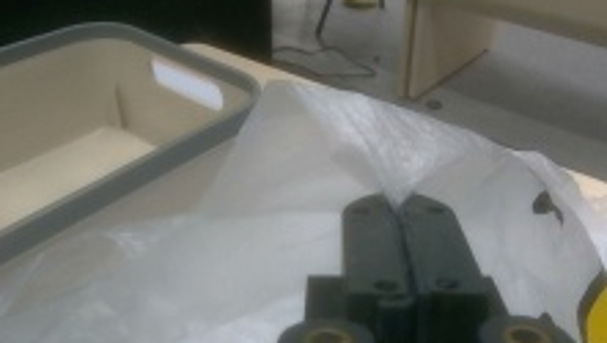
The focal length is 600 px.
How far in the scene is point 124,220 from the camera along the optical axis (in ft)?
1.076

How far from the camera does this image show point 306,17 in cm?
251.4

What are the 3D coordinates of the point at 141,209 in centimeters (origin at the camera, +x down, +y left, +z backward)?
(2.2, 8.9, -33.5)

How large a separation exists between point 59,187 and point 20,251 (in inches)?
6.83

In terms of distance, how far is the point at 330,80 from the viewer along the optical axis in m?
2.068

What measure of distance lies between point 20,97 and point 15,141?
0.111ft

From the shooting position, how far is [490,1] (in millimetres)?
1652

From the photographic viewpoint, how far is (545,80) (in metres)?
2.099

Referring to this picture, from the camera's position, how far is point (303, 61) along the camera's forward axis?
218.5 cm

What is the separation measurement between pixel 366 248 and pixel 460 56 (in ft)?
7.007

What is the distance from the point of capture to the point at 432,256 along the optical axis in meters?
0.087

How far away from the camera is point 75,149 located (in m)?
0.486

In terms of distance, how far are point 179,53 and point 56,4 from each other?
35.69 inches

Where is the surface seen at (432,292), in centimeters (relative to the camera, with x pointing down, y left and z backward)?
(1.6, -1.7, -7.7)

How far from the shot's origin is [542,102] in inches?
77.89

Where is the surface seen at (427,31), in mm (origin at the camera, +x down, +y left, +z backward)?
(-432, -386, -1855)

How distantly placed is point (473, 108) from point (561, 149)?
1.059 feet
